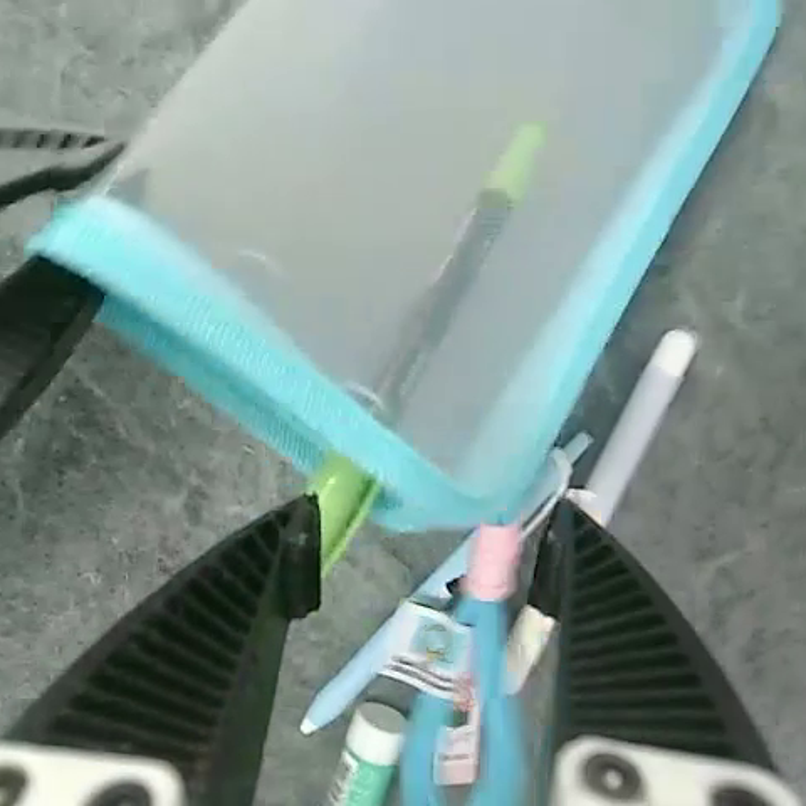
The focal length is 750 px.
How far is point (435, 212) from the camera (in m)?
0.250
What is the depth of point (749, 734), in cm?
8.2
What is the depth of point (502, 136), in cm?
25.4
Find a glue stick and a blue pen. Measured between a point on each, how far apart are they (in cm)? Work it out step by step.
Glue stick: at (363, 773), depth: about 27.6 cm
Blue pen: at (356, 675), depth: about 27.6 cm
Offset in the image plane: about 3.5 cm
Depth offset = 27.6 - 27.6 = 0.0 cm
Distance = sqrt(offset in the image plane^2 + depth offset^2) = sqrt(3.5^2 + 0.0^2) = 3.5 cm
